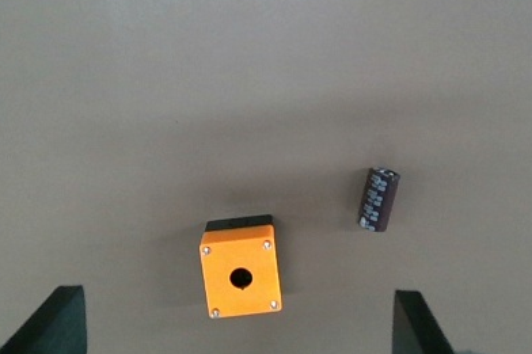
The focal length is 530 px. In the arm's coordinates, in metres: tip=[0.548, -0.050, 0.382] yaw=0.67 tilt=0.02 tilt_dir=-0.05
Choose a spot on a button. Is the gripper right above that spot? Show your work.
Button: at (240, 269)
Spot straight below the gripper: (258, 121)
Gap right in the image ≈ -0.020 m
Gap up in the image ≈ -0.141 m
Image right, in the arm's axes = (cos(yaw), sin(yaw)) = (cos(0.67), sin(0.67)) = (0.784, 0.621)
Image up, in the arm's axes = (-sin(yaw), cos(yaw)) = (-0.621, 0.784)
Move = gap right * image right + gap up * image up = -0.020 * (0.784, 0.621) + (-0.141) * (-0.621, 0.784) = (0.072, -0.123) m
Goal = tip + move = (0.548, -0.050) + (0.072, -0.123) = (0.620, -0.173) m
Distance to move = sqrt(0.072^2 + (-0.123)^2) = 0.143 m
Lined up (within 0.02 m)? 0.143 >= 0.02, so no
